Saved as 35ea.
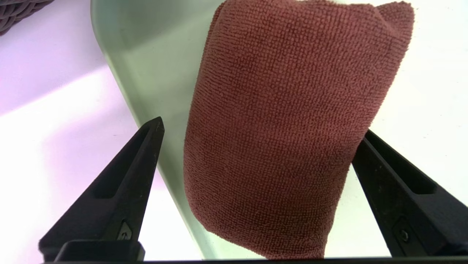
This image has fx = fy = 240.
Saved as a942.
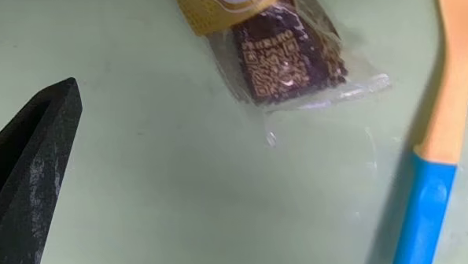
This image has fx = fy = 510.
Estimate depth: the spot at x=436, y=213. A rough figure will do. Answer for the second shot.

19 cm

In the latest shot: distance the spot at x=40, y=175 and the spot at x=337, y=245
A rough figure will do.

15 cm

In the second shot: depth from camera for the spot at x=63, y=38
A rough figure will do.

19 cm

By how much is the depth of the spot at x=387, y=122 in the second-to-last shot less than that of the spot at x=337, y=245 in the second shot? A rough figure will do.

8 cm

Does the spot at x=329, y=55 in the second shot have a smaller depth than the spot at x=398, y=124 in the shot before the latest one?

no

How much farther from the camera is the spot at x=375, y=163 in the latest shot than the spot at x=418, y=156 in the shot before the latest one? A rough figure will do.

7 cm

